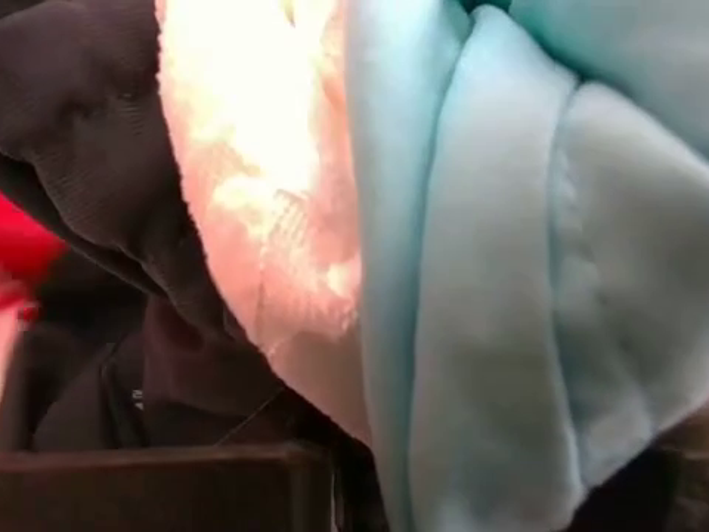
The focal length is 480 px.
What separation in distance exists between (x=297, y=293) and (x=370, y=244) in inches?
0.45

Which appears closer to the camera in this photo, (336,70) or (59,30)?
(336,70)

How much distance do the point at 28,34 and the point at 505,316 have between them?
10.2cm

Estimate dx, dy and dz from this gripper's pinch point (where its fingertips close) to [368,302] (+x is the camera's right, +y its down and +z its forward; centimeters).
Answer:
(-0.9, -1.6, -5.0)

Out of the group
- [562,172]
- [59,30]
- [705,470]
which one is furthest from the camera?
[59,30]

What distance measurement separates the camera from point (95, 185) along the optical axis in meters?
0.097

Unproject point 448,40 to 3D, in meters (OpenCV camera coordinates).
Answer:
(0.012, -0.029, 0.060)

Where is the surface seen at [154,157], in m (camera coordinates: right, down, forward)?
(-0.042, -0.023, 0.101)

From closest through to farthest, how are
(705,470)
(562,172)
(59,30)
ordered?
(705,470)
(562,172)
(59,30)

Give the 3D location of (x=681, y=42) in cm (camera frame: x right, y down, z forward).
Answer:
(3.7, -2.5, 5.4)

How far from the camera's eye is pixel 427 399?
57mm

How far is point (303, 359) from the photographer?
0.208 ft

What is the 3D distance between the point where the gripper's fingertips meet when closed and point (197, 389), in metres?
0.048

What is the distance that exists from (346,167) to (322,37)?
0.059 ft

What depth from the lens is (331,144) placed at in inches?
2.47

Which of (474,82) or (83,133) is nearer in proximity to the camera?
(474,82)

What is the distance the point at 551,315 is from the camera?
54 mm

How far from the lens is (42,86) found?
9.3cm

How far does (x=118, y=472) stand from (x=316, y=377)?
3.1 cm

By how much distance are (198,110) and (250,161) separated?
0.011m

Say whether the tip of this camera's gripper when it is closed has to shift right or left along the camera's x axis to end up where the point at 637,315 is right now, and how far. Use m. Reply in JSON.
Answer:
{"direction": "right", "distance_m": 0.021}

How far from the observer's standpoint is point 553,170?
0.181 ft

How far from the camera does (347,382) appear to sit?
6.3cm

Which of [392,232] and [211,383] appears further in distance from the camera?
[211,383]

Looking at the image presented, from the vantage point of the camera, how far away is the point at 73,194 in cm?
9.7

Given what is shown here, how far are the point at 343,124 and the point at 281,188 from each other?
0.46 inches
